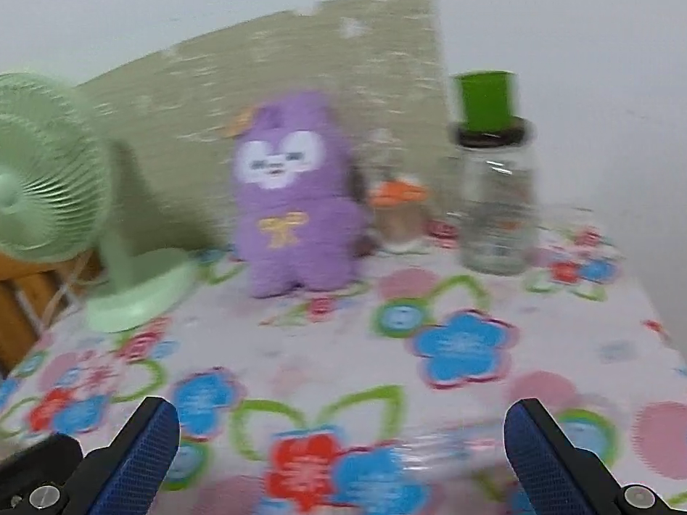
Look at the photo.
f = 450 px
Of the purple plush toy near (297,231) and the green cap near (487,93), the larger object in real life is the purple plush toy.
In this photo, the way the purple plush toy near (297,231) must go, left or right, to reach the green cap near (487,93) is right.
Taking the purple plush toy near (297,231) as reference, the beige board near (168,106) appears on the left side in the photo.
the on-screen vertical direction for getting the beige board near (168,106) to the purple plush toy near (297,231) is down
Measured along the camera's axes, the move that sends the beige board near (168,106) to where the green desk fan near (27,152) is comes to 6.7 centimeters to the left, 10.7 centimeters down and 19.1 centimeters back.
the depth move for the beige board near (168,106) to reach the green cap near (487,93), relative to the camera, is closer
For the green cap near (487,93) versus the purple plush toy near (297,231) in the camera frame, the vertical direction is up.
